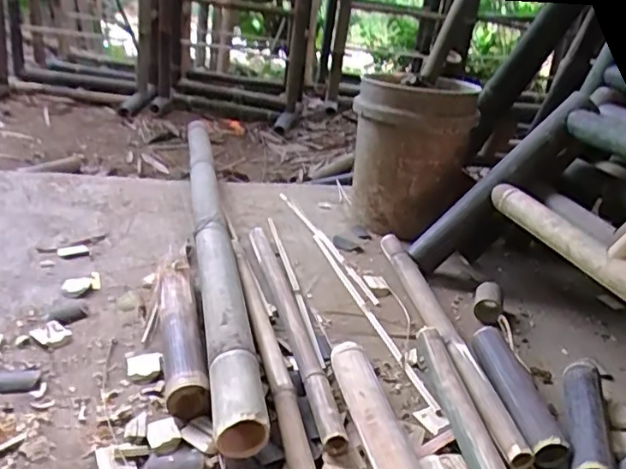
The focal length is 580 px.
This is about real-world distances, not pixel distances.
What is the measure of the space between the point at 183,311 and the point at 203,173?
648mm

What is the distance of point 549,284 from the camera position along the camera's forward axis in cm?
126.5

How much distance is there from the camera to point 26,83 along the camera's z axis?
2.439m

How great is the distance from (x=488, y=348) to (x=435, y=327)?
9.4 cm

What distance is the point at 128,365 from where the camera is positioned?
2.870ft

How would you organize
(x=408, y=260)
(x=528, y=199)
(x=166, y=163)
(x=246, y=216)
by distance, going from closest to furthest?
(x=528, y=199), (x=408, y=260), (x=246, y=216), (x=166, y=163)

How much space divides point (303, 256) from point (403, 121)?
37.3cm

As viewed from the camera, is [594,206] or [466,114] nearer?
[466,114]

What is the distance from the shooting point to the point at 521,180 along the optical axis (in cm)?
121.9

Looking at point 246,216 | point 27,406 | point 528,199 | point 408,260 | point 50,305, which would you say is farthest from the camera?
point 246,216

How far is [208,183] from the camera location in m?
1.411

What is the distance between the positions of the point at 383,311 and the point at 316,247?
27.2 centimetres

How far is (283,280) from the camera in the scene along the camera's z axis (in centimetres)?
112.3

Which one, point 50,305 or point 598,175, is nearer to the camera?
point 50,305

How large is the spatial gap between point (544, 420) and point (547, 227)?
14.83 inches

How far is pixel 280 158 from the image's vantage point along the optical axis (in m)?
2.375

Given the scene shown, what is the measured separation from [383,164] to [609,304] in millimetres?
572

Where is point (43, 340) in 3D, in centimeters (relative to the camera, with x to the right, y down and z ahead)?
(-42.5, 16.7, 90.8)

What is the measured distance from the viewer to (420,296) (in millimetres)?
1118

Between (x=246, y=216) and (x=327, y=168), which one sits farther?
(x=327, y=168)

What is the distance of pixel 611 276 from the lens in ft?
3.005

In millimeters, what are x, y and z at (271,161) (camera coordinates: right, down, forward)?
(-168, -294, 2311)

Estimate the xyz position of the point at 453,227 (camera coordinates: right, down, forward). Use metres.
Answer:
(0.296, -0.015, 1.214)
